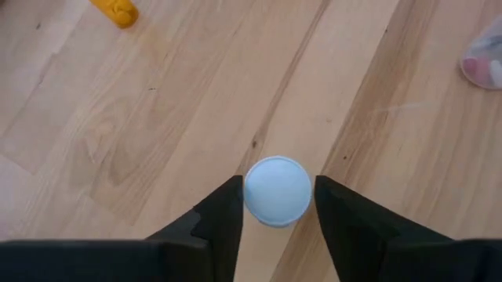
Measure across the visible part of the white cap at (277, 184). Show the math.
Actual size ≈ 2.7 cm
Opposite edges: (277, 156), (277, 226)
Size in the image = 226 − 156 = 70 px
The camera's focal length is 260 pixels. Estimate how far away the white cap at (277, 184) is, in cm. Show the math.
Distance = focal length × actual size ÷ size in the image = 260 × 2.7 ÷ 70 = 10.0 cm
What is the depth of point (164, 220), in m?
0.166
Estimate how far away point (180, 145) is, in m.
0.175
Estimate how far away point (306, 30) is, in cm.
17.7
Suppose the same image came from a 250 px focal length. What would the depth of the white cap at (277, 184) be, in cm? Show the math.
Distance = focal length × actual size ÷ size in the image = 250 × 2.7 ÷ 70 = 9.6 cm
